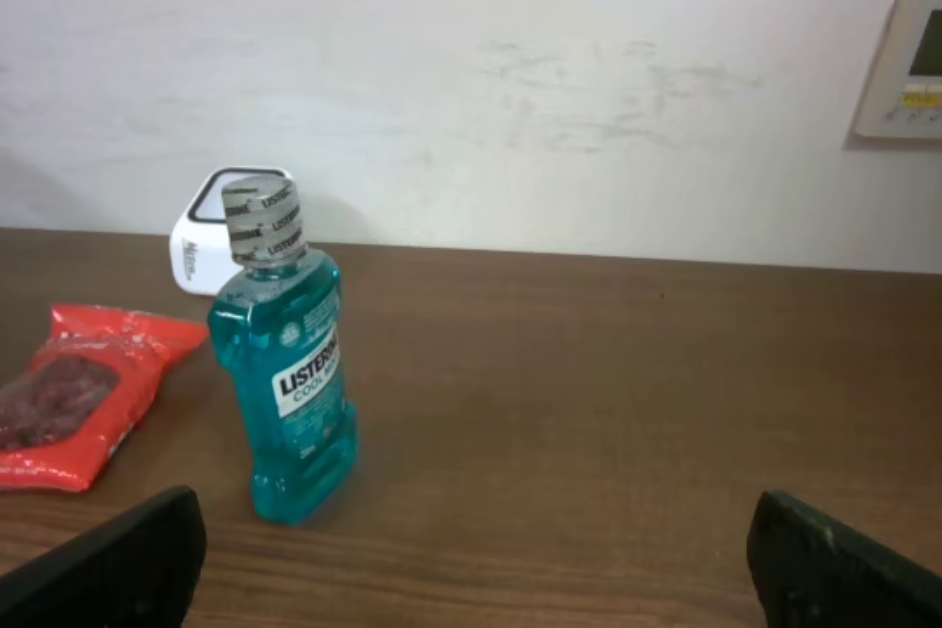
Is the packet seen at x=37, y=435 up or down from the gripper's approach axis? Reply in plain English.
To aim directly at the packet seen at x=37, y=435, the end effector must shift, in its own frame, down.
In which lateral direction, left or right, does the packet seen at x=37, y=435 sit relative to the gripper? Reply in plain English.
In the photo, the packet seen at x=37, y=435 is found to the left of the gripper.
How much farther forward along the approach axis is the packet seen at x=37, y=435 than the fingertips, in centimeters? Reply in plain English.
Ignoring sideways offset, the packet seen at x=37, y=435 is ahead of the fingertips along the gripper's pointing direction by 18.0cm.
